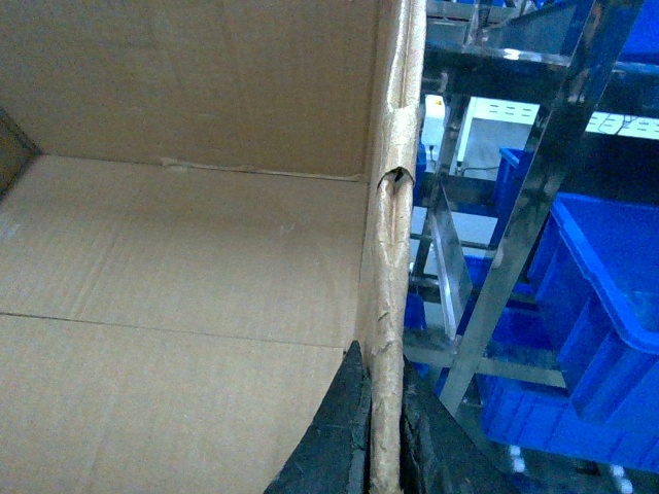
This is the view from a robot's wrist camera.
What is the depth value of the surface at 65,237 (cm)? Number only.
30
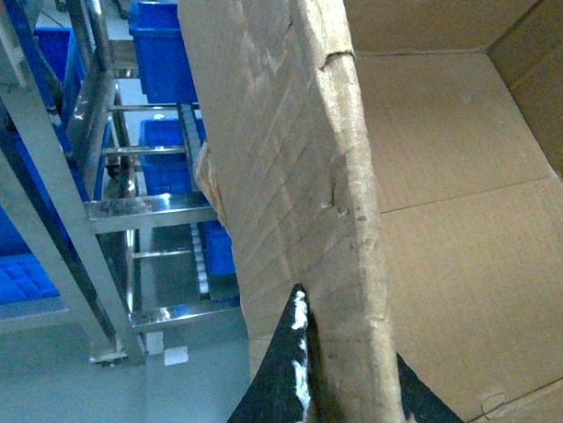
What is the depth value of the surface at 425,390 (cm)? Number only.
6
